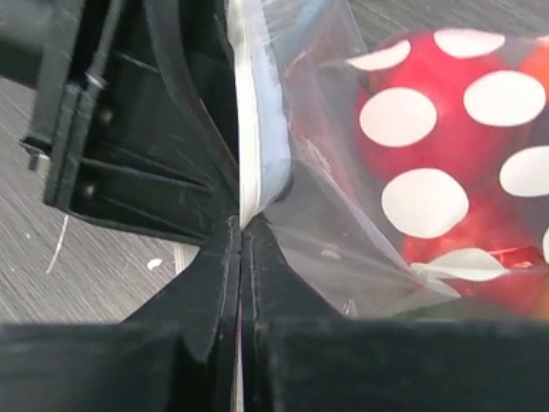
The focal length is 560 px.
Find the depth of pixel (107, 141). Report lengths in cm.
~19.9 cm
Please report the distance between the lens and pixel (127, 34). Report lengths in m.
~0.182 m
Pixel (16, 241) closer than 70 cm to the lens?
yes
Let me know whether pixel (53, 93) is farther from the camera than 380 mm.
no
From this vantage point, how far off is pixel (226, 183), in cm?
~20.5 cm
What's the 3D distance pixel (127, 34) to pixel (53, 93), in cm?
~3.5 cm
